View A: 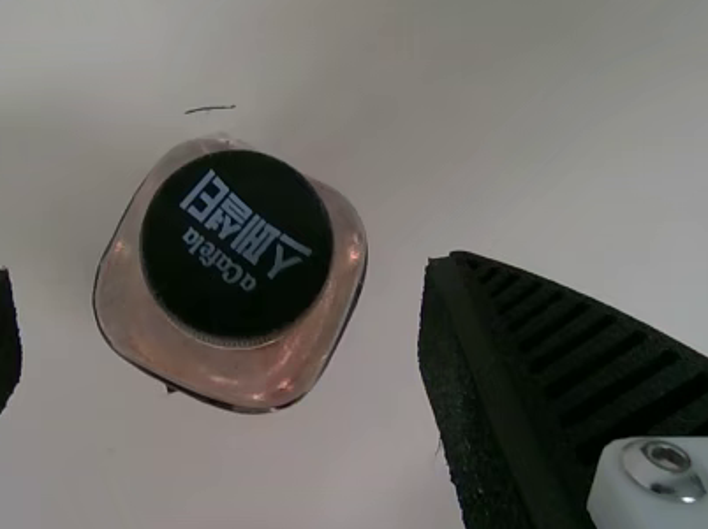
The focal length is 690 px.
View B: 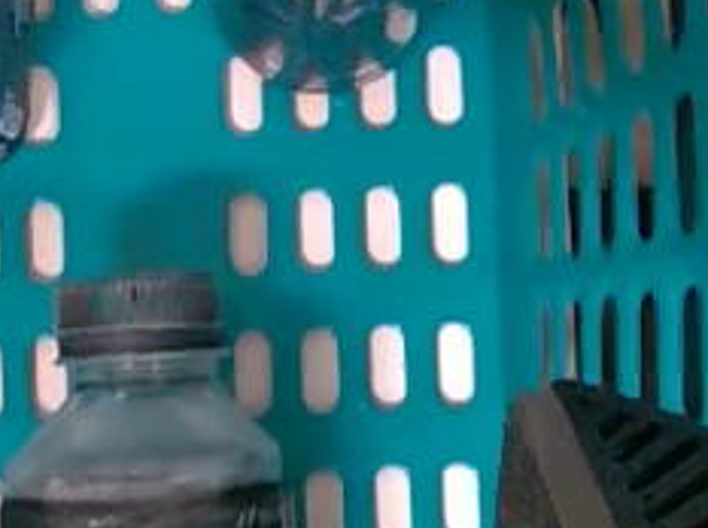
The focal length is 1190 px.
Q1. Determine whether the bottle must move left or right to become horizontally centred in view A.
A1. right

